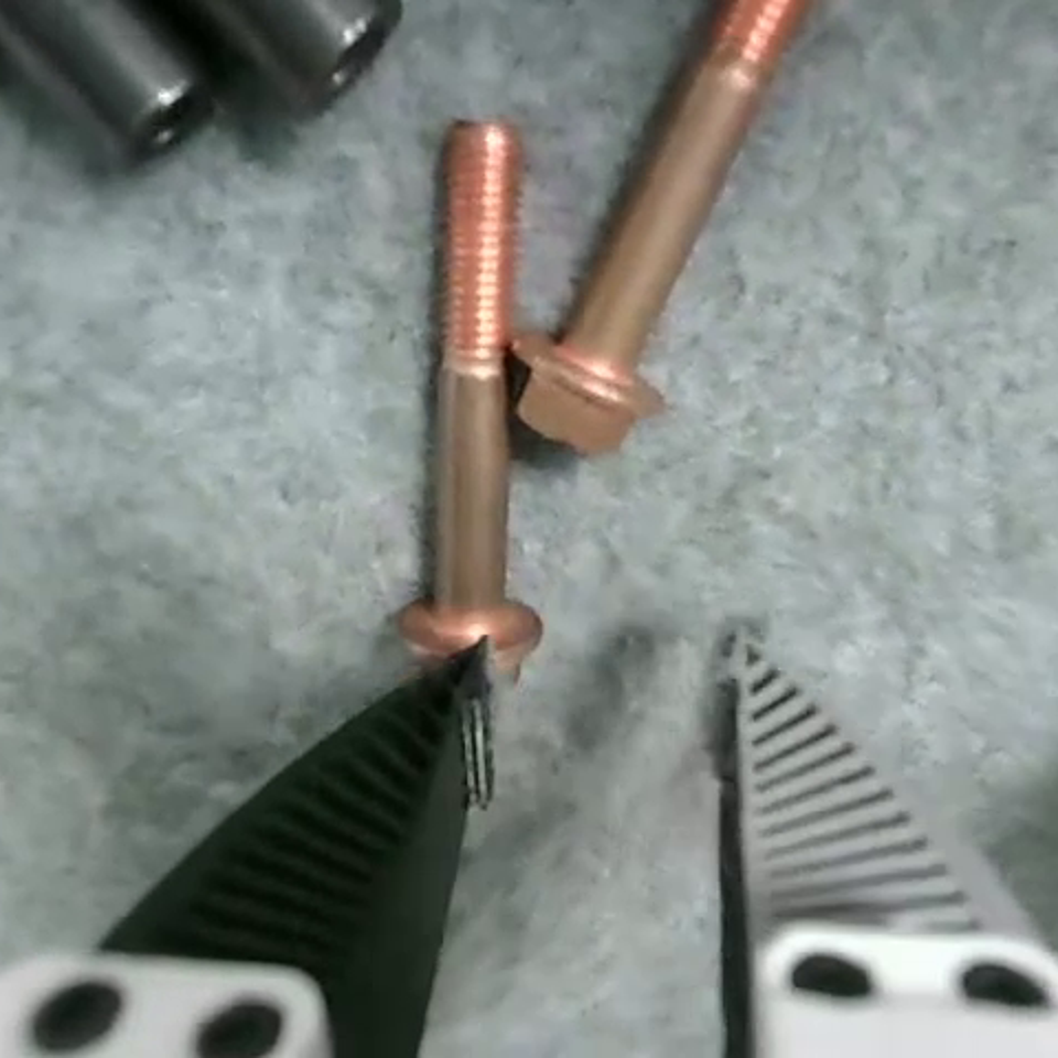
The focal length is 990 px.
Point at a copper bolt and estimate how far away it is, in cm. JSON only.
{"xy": [472, 422], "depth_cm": 12.6}
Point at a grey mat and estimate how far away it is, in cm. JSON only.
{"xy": [990, 397], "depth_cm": 13.3}
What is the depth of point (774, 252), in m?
0.126
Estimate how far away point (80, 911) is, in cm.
17.4
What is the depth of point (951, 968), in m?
0.074
